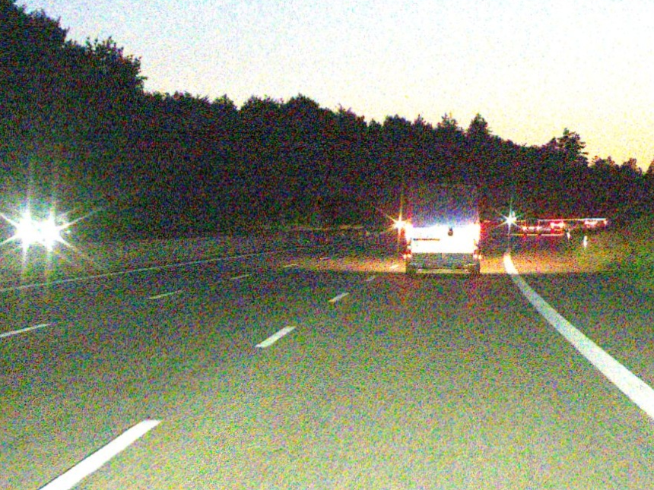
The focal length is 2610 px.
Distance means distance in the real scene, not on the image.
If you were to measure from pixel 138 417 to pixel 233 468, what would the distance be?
12.2 ft

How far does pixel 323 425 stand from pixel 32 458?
122 inches

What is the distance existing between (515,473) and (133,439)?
337 cm

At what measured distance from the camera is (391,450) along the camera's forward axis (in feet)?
56.8

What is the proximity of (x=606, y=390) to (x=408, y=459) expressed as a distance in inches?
275

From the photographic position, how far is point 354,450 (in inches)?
684

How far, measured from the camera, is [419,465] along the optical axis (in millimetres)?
16154

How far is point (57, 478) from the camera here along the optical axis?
50.2 feet

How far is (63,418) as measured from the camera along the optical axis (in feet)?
64.6

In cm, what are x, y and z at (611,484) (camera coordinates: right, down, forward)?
(165, 139, 1510)

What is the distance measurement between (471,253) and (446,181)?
1979 mm

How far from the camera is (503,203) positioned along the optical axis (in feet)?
224

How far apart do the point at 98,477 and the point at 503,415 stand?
18.2ft

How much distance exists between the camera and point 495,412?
2058cm

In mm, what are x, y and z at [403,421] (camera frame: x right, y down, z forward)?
(577, 1326, 19680)

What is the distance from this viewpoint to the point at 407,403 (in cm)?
2164

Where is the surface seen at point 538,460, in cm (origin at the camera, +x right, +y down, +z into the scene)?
(135, 137, 1658)

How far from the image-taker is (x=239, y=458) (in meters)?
16.5
